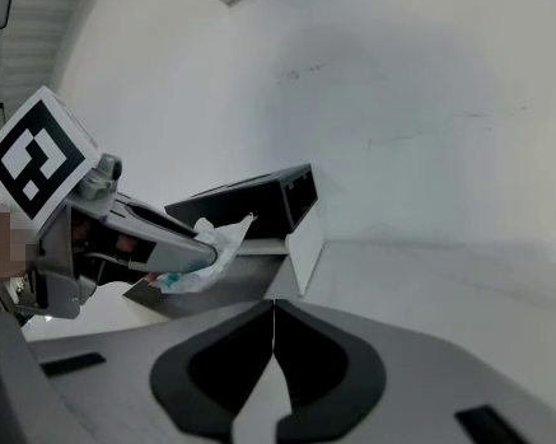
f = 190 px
Say the depth of the packet at [229, 247].
Roughly 0.180 metres.
What's the camera's distance to the surface at [365, 286]?
About 0.233 metres.
What's the length of the vector from the surface at [369, 307] to the packet at [229, 247]?
It's about 0.169 metres.
